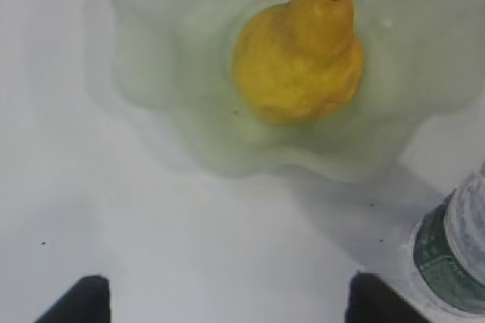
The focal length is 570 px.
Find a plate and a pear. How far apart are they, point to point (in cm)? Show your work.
Plate: pixel (158, 57), depth ~ 34.6 cm
Pear: pixel (298, 52), depth ~ 29.6 cm
Difference across the image ~ 7.8 cm
Depth difference = 34.6 - 29.6 = 5.0 cm
Total distance = sqrt(difference across the image**2 + depth difference**2) = sqrt(7.8**2 + 5.0**2) = 9.3 cm
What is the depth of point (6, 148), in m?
0.362
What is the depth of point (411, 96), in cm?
32.8
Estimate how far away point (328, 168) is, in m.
0.286
